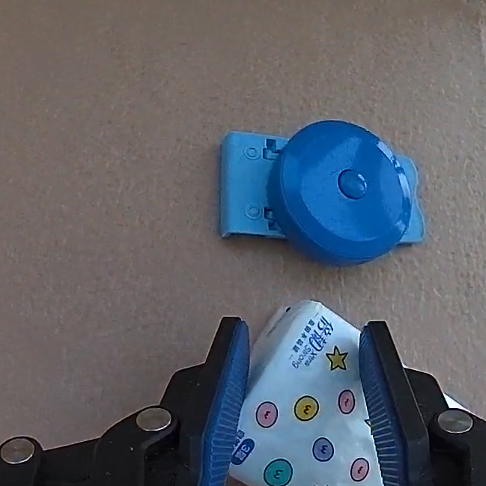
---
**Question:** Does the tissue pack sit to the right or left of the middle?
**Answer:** right

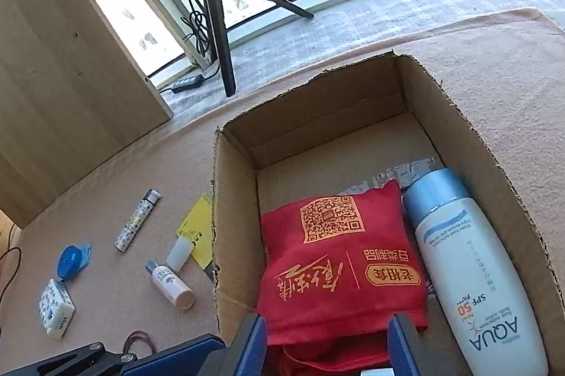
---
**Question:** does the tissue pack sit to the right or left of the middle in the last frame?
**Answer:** left

